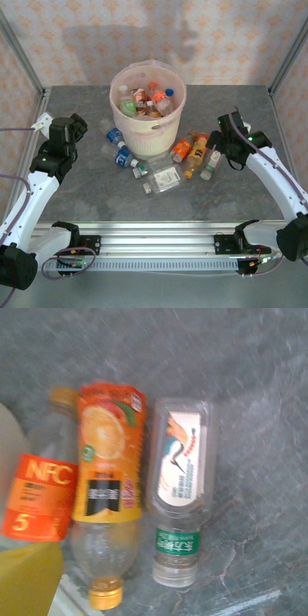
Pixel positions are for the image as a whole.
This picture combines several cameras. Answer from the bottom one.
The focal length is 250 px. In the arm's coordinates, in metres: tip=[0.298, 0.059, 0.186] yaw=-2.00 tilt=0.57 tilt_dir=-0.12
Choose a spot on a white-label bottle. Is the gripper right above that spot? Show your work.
White-label bottle: pixel (180, 494)
Going straight down, the gripper lands at: (217, 507)
Offset right in the picture ≈ -0.027 m
Offset up in the picture ≈ 0.016 m
Picture right, in the arm's axes = (cos(yaw), sin(yaw)) = (cos(-2.00), sin(-2.00)) = (-0.416, -0.909)
Picture up, in the arm's axes = (-sin(yaw), cos(yaw)) = (0.909, -0.416)
Move = offset right × picture right + offset up × picture up = -0.027 × (-0.416, -0.909) + 0.016 × (0.909, -0.416) = (0.026, 0.018) m
New position = tip + move = (0.298, 0.059) + (0.026, 0.018) = (0.324, 0.077) m
Length of the move = √(0.026² + 0.018²) = 0.032 m
Lined up (within 0.02 m)? 0.032 ≥ 0.02, so no
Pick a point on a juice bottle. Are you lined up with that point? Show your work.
Juice bottle: pixel (106, 500)
Going straight down, the gripper lands at: (217, 507)
Offset right in the picture ≈ -0.090 m
Offset up in the picture ≈ 0.010 m
Picture right, in the arm's axes = (cos(yaw), sin(yaw)) = (cos(-2.00), sin(-2.00)) = (-0.416, -0.909)
Picture up, in the arm's axes = (-sin(yaw), cos(yaw)) = (0.909, -0.416)
Move = offset right × picture right + offset up × picture up = -0.090 × (-0.416, -0.909) + 0.010 × (0.909, -0.416) = (0.047, 0.078) m
New position = tip + move = (0.298, 0.059) + (0.047, 0.078) = (0.345, 0.137) m
Length of the move = √(0.047² + 0.078²) = 0.091 m
Lined up (within 0.02 m)? 0.091 ≥ 0.02, so no
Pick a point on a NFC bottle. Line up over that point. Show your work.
NFC bottle: pixel (39, 497)
Going straight down, the gripper lands at: (217, 507)
Offset right in the picture ≈ -0.156 m
Offset up in the picture ≈ 0.012 m
Picture right, in the arm's axes = (cos(yaw), sin(yaw)) = (cos(-2.00), sin(-2.00)) = (-0.416, -0.909)
Picture up, in the arm's axes = (-sin(yaw), cos(yaw)) = (0.909, -0.416)
Move = offset right × picture right + offset up × picture up = -0.156 × (-0.416, -0.909) + 0.012 × (0.909, -0.416) = (0.076, 0.137) m
New position = tip + move = (0.298, 0.059) + (0.076, 0.137) = (0.374, 0.196) m
Length of the move = √(0.076² + 0.137²) = 0.157 m
Lined up to begin with (within 0.02 m)? 0.157 ≥ 0.02, so no
